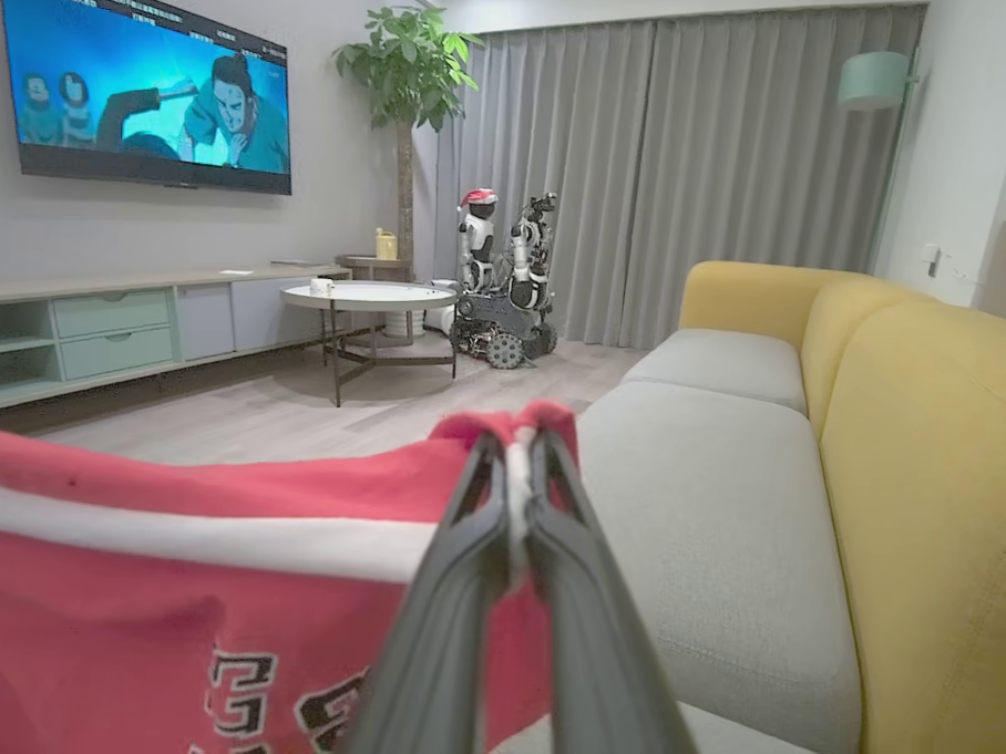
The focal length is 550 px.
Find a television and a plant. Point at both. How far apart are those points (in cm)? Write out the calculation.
Television: at (147, 85), depth ≈ 212.1 cm
Plant: at (409, 60), depth ≈ 310.0 cm
Gap in the image plane ≈ 110.2 cm
Depth gap = 310.0 − 212.1 = 97.9 cm
Straight-line distance = √(gap in the image plane² + depth gap²) = √(110.2² + 97.9²) = 147.4 cm
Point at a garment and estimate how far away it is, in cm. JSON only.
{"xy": [266, 152], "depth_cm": 265.4}
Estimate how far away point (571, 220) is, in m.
3.689
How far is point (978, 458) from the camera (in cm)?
49.9
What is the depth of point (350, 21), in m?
3.023
